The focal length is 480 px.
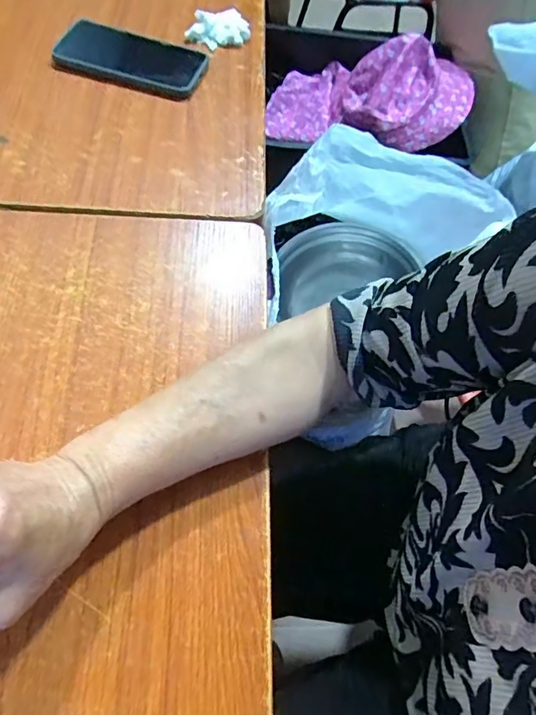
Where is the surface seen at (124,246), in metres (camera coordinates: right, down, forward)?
(-0.131, -0.101, 0.442)

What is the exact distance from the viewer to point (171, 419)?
1.034 feet

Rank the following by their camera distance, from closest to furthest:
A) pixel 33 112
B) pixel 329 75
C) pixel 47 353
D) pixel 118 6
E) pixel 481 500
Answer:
pixel 481 500
pixel 47 353
pixel 33 112
pixel 118 6
pixel 329 75

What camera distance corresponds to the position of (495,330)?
261 millimetres

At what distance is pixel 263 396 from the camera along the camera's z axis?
33.2 centimetres

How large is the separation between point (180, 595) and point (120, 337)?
203 millimetres

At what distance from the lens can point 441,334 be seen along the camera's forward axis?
0.956 ft

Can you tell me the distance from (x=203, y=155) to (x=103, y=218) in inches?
5.08

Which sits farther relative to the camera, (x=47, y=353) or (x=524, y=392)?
(x=47, y=353)

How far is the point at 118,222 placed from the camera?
0.453 meters

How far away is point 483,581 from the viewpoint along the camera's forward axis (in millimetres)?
284

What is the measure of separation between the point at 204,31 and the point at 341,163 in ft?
0.826

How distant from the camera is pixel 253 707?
0.294 meters

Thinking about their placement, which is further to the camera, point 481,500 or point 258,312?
point 258,312

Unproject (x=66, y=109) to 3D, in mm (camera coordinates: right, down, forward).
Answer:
(-220, -270, 529)

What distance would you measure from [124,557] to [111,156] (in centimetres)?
38.1

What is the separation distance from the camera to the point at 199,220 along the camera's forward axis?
462 millimetres

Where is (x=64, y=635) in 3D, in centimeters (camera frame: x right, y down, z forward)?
(-12.7, 17.3, 30.3)

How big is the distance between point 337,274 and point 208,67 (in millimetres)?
298

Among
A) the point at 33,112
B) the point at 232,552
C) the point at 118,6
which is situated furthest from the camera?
the point at 118,6

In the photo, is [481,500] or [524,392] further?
[481,500]

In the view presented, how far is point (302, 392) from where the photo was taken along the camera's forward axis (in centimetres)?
34.1

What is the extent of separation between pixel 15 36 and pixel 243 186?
378 mm
